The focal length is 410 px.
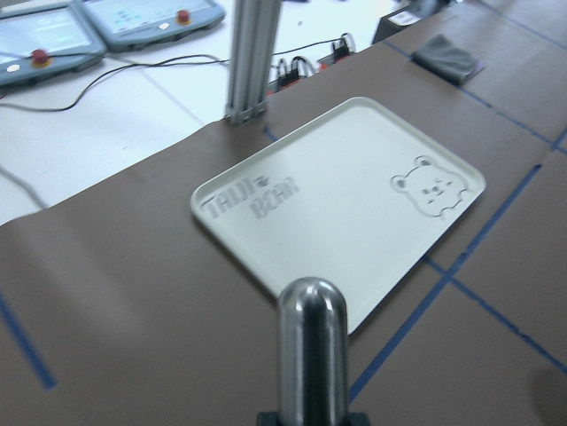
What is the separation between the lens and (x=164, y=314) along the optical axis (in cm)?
43.8

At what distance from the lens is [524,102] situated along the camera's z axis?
808 mm

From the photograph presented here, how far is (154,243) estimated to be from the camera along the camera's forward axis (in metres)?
0.490

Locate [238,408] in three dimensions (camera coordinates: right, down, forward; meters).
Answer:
(-0.043, 0.183, 0.391)

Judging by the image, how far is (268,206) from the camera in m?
0.550

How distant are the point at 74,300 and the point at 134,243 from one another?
8.9 cm

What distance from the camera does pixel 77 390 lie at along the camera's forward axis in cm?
38.0

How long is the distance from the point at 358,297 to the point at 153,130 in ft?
1.711

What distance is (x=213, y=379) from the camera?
404 mm

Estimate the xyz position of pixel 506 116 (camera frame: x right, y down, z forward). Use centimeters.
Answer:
(41.5, -18.4, 76.8)

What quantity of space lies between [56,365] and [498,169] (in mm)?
665

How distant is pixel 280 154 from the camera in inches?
24.18

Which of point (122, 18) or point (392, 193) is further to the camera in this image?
point (122, 18)

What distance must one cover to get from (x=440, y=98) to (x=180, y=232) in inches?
21.75

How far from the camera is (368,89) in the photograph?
0.757m

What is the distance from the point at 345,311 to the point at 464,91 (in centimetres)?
77.9

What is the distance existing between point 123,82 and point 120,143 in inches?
7.29

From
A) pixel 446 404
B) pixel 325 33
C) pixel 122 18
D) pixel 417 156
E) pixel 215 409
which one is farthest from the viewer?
pixel 325 33

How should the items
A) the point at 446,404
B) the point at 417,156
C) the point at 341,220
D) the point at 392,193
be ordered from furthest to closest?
the point at 417,156
the point at 392,193
the point at 341,220
the point at 446,404

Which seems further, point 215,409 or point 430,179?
point 430,179

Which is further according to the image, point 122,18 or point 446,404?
point 122,18

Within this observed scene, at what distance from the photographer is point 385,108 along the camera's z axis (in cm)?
70.8

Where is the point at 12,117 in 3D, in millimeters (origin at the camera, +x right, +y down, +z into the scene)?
(-501, -181, 759)
